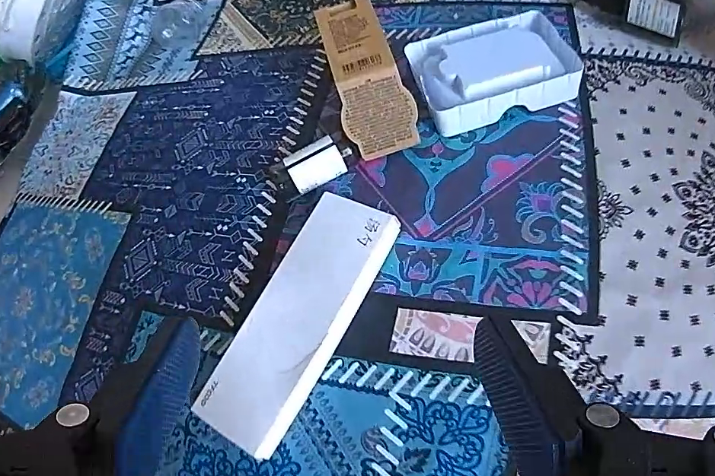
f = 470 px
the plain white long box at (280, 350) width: 5.2 cm
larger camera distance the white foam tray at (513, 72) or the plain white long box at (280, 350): the white foam tray
